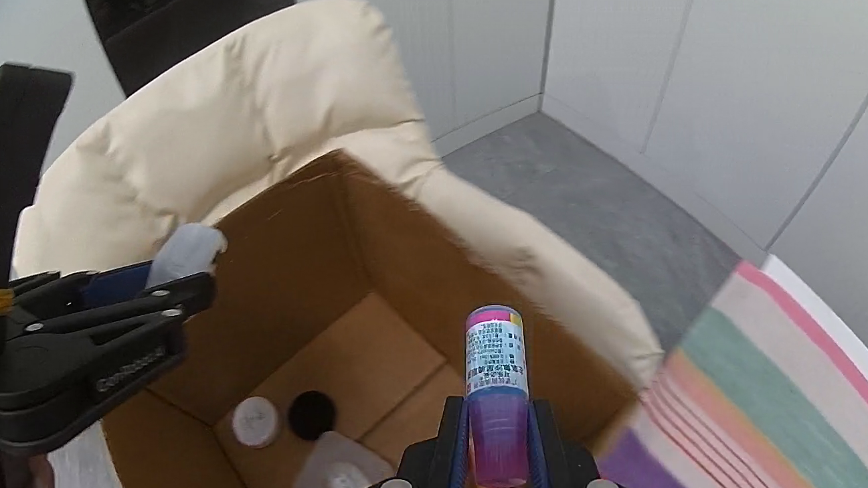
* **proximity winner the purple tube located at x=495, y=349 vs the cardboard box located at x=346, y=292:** The purple tube
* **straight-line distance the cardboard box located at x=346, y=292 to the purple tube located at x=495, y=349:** 36 centimetres
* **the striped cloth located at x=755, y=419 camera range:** 37 centimetres
